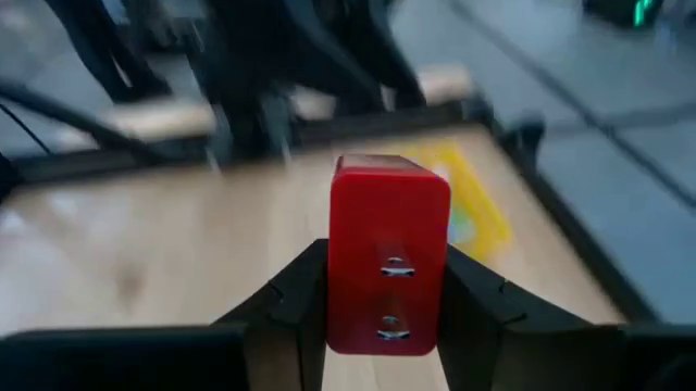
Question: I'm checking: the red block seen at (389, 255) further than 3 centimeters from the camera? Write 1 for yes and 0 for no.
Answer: 1

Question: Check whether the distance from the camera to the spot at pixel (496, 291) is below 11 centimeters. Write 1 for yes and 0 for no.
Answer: 1

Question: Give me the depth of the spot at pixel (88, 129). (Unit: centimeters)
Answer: About 47.0 centimeters from the camera.

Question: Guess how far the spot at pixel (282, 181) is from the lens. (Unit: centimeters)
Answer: 49.7 centimeters, roughly.

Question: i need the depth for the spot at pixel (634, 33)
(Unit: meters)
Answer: Somewhere near 2.639 meters.

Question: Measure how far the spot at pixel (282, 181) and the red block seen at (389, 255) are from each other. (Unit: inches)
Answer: ~16.9 inches

